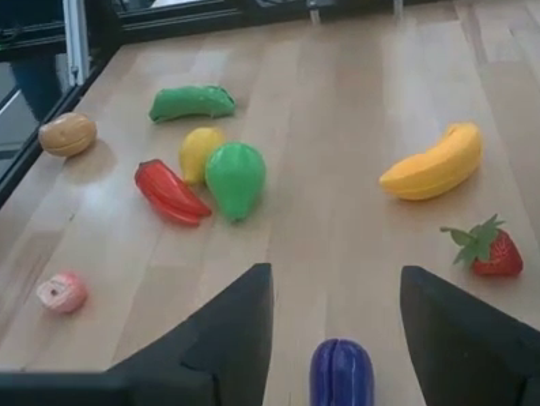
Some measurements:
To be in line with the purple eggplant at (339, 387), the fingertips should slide 1.1 cm to the right.
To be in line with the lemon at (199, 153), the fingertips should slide 9.3 cm to the left.
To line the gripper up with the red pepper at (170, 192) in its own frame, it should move 11.6 cm to the left and 5.0 cm down.
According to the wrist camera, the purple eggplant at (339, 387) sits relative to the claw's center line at 9.9 cm down.
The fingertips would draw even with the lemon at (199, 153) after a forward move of 27.6 cm.
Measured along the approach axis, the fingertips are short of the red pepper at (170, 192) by 25.9 cm.
